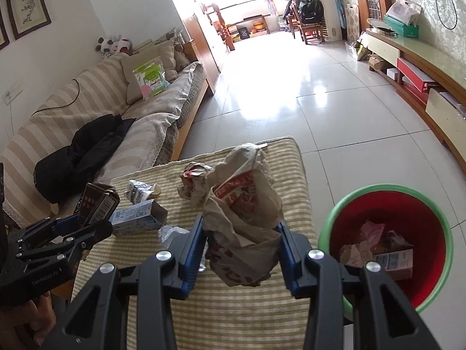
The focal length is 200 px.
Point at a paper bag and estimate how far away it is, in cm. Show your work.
Pixel: (242, 212)
Edges: (202, 215), (282, 214)
Span in pixels = sqrt((282 - 202)^2 + (215 - 214)^2) = 80 px
Real span ≈ 4.2 cm
Distance from the camera = focal length * real span / span in pixels = 200 * 4.2 / 80 = 10.5 cm
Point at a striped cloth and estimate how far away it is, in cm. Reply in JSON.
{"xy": [240, 335], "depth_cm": 18.5}
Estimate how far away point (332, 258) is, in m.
0.073
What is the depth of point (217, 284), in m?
0.246
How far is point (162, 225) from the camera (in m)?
0.337
